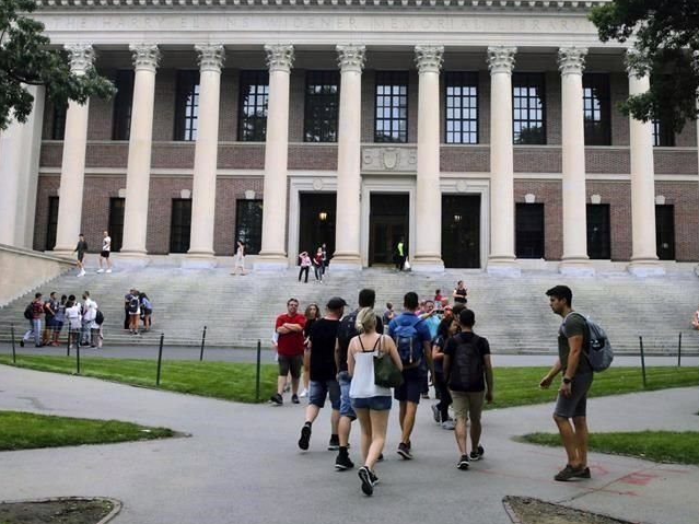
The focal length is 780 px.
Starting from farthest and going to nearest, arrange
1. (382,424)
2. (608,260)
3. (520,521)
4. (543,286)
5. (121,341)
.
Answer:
1. (608,260)
2. (543,286)
3. (121,341)
4. (382,424)
5. (520,521)

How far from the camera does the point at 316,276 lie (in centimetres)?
3139

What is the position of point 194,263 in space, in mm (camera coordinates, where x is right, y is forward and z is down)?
(-6819, 34254, 41)

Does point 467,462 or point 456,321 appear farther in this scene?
point 456,321

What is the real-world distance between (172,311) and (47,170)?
16123mm

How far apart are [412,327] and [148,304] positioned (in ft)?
58.8

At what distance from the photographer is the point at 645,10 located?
1439 centimetres

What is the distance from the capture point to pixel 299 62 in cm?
3881

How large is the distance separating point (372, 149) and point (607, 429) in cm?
2882

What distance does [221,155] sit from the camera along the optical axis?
127ft

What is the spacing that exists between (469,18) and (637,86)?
821 centimetres

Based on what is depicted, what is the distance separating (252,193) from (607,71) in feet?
61.6

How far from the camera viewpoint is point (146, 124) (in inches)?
1399

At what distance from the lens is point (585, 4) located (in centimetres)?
3468

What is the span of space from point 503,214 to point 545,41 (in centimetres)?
834

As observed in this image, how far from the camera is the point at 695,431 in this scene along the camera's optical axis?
1025 cm

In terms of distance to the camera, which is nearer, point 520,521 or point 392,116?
point 520,521

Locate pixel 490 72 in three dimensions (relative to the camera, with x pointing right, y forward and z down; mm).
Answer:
(6713, 36552, -9003)

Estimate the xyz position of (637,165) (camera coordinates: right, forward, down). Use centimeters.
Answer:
(1279, 3414, -428)

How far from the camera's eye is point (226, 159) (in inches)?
1530

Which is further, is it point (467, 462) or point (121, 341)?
point (121, 341)

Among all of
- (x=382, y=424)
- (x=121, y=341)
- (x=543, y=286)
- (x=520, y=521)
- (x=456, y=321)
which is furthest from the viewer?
(x=543, y=286)

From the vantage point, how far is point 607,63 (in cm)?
3757
